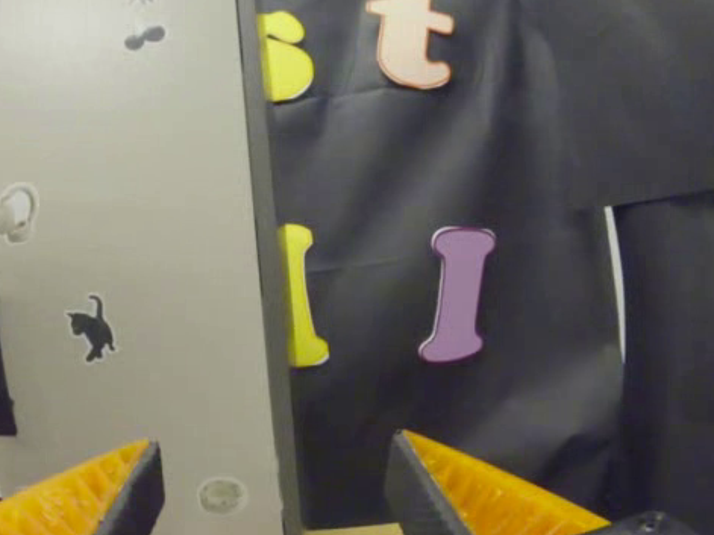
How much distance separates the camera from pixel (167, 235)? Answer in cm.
38.3 cm

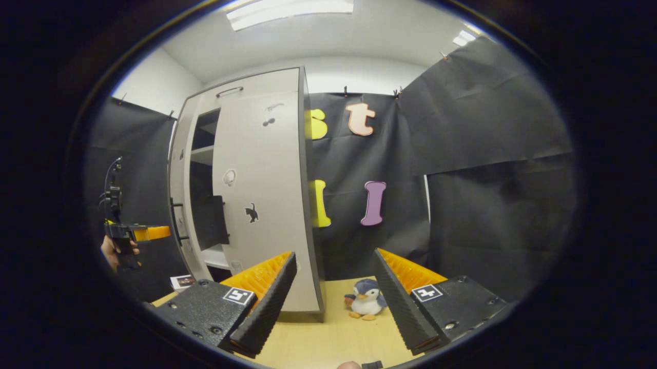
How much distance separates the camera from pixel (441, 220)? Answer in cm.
75.0 cm

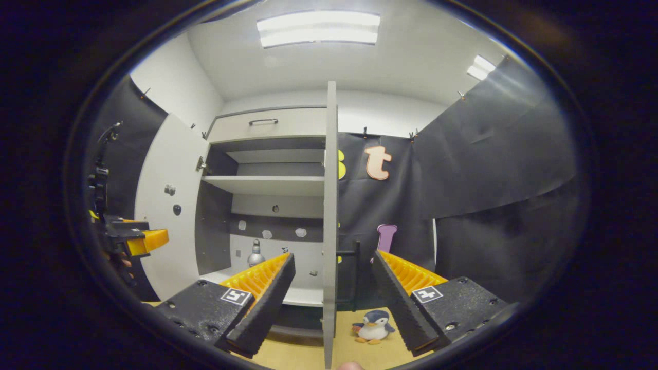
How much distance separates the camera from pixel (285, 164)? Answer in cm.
75.8 cm

